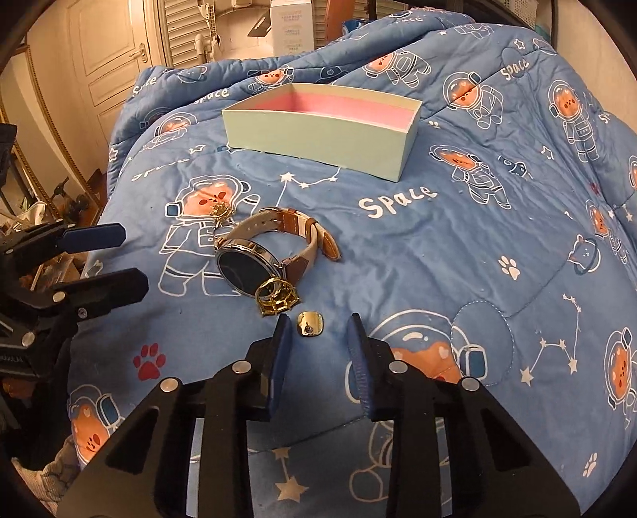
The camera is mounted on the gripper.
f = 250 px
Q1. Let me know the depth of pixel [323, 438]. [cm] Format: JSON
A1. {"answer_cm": 8.7}

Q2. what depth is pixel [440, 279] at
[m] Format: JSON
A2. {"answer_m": 0.139}

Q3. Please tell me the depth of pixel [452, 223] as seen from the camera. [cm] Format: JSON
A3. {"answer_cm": 16.8}

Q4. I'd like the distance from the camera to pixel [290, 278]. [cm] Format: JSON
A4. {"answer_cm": 13.0}

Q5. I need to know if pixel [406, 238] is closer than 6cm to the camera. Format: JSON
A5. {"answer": false}

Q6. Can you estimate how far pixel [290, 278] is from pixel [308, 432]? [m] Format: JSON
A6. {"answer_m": 0.079}

